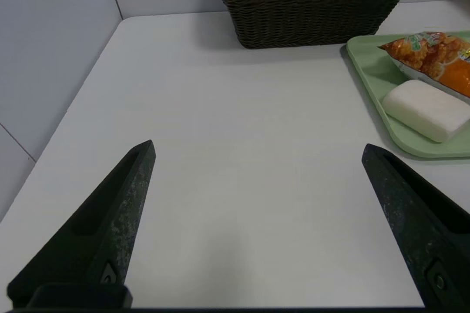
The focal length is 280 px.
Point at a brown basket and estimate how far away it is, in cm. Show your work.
Location: (276, 23)
Edges: (234, 24), (380, 24)
Span in the image = 380 - 234 = 146 px
Physical span ≈ 23.4 cm
Distance = focal length · physical span / span in the image = 280 · 23.4 / 146 = 44.9 cm
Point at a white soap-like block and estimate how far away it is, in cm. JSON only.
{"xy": [429, 110], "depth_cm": 31.4}
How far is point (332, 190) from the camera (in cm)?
28.5
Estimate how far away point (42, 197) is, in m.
0.301
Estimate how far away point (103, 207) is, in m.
0.083
